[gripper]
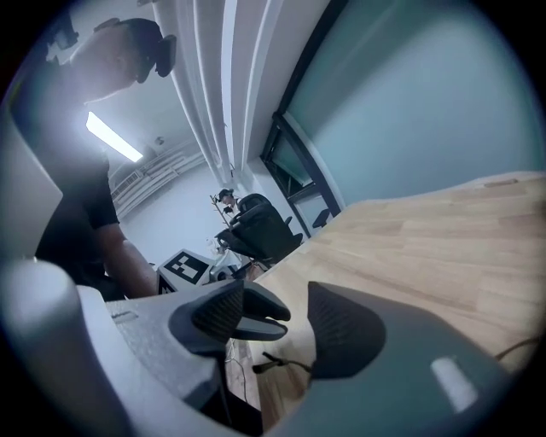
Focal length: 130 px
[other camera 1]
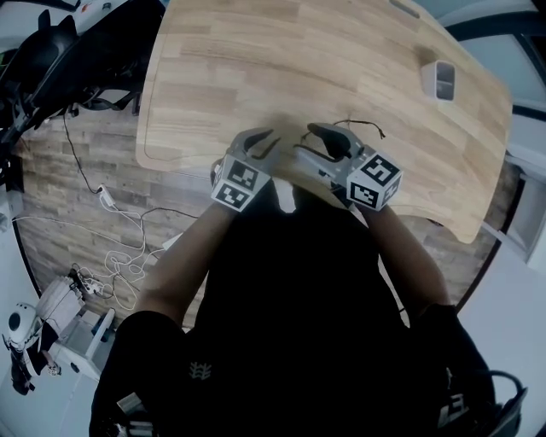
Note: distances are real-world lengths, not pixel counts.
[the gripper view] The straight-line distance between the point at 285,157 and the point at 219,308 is 2.03 m.
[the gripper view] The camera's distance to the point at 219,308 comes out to 0.07 m.
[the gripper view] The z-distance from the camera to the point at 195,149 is 2.45 m.
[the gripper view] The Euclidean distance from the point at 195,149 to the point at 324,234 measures 3.15 m.
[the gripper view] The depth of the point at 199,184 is 2.74 m.
